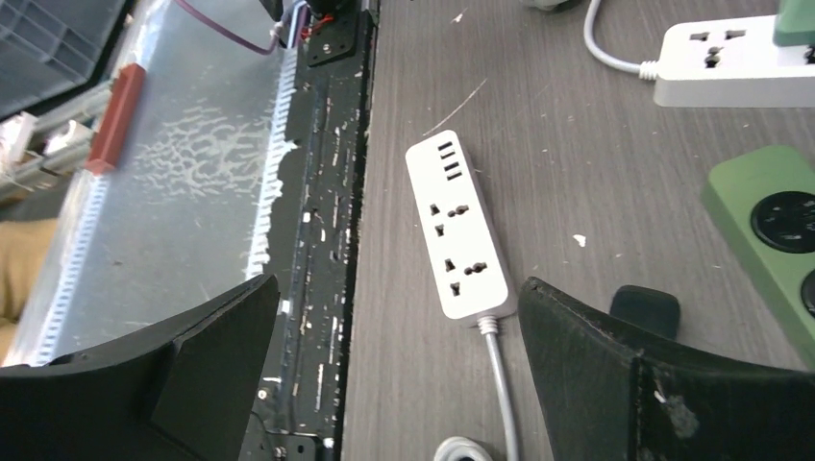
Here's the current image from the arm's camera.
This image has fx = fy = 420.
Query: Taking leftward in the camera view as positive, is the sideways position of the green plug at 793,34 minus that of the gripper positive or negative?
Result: negative
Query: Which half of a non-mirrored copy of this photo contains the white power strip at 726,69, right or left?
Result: right
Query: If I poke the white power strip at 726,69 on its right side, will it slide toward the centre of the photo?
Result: yes
